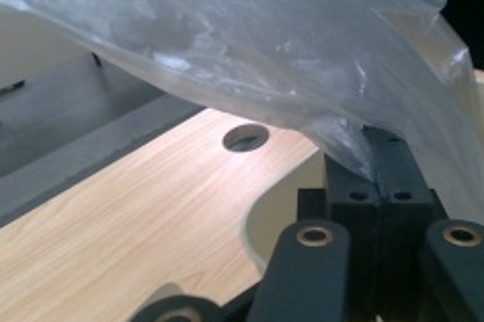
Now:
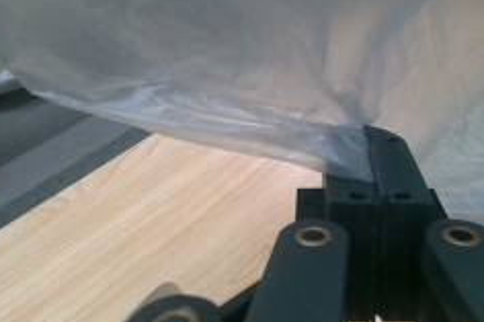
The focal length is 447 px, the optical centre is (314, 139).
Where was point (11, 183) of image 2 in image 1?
out of view
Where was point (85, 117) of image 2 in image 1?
[0, 176]
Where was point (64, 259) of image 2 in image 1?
out of view
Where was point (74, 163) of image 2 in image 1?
out of view
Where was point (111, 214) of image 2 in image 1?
[15, 271]
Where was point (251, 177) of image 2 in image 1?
[160, 229]
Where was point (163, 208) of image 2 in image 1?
[69, 263]
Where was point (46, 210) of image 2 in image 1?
out of view
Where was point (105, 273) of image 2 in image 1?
out of view
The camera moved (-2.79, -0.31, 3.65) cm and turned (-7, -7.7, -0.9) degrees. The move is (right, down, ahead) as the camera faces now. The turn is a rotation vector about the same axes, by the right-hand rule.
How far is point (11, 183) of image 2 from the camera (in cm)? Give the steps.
In image 1: out of view, so can't triangulate
Depth by eye ≈ 134.0 cm
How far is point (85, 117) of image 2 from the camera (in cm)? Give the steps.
In image 1: (0, 176)
Lens distortion: small
Corrected for the turn = (0, 176) rotated by (7, 7.7, 0.9) degrees = (83, 116)
Disparity in x = 83 - 85 = -2 px, too small to triangulate
Depth by eye ≈ 152.3 cm
